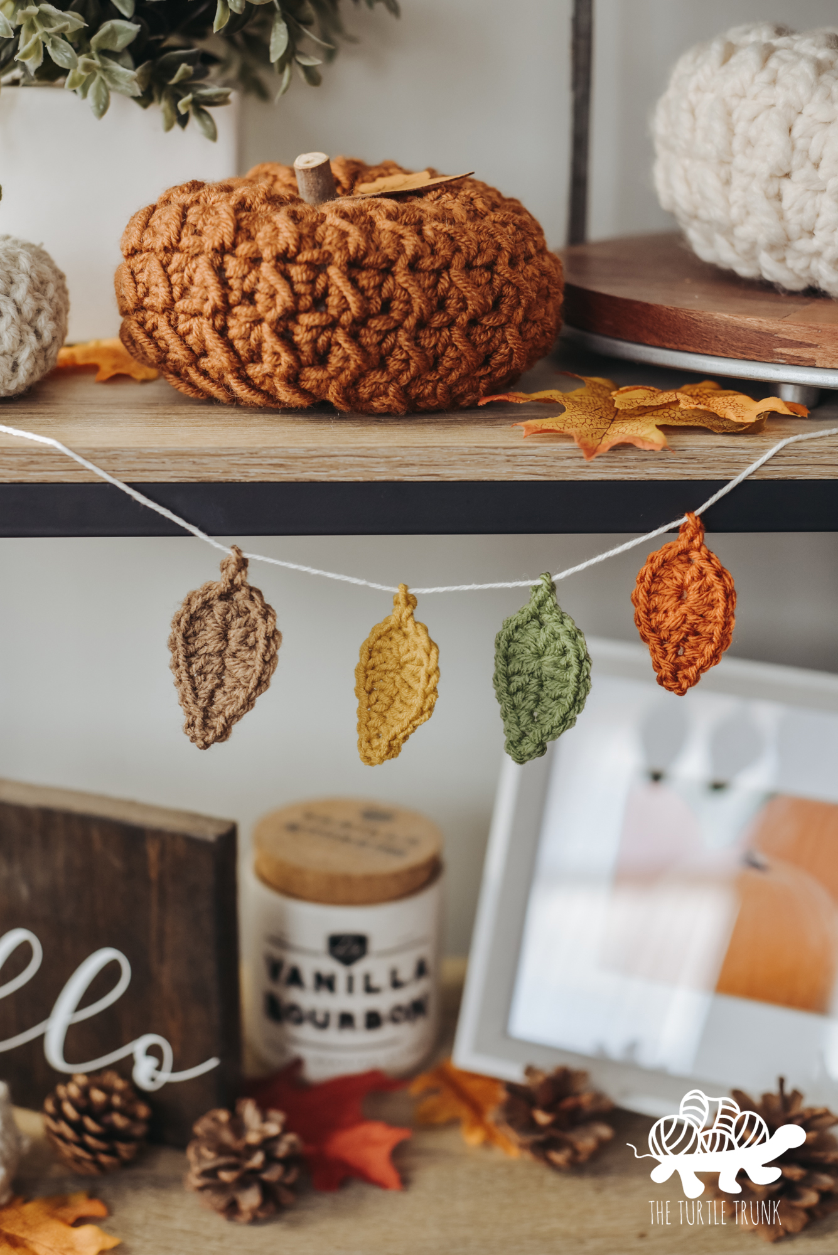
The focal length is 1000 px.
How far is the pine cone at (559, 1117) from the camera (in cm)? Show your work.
Edge pixels: (507, 1081), (581, 1163)
Physical size: about 7.3 cm
Apparent size = sqrt((581 - 507)^2 + (1163 - 1081)^2) = 110 px
Distance from the camera = focal length * physical size / apparent size = 1000 * 7.3 / 110 = 66.4 cm
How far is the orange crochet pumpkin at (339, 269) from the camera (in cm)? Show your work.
Edge pixels: (114, 271), (564, 297)
Physical size: about 19.5 cm
Apparent size = sqrt((564 - 114)^2 + (297 - 271)^2) = 451 px
Distance from the camera = focal length * physical size / apparent size = 1000 * 19.5 / 451 = 43.2 cm
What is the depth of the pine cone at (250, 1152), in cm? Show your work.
Edge pixels: (243, 1097), (243, 1223)
Physical size: about 7.8 cm
Apparent size = 1223 - 1097 = 126 px
Distance from the camera = focal length * physical size / apparent size = 1000 * 7.8 / 126 = 61.9 cm
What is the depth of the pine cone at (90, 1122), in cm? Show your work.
Edge pixels: (43, 1119), (149, 1119)
Physical size: about 6.8 cm
Apparent size = 149 - 43 = 106 px
Distance from the camera = focal length * physical size / apparent size = 1000 * 6.8 / 106 = 64.2 cm
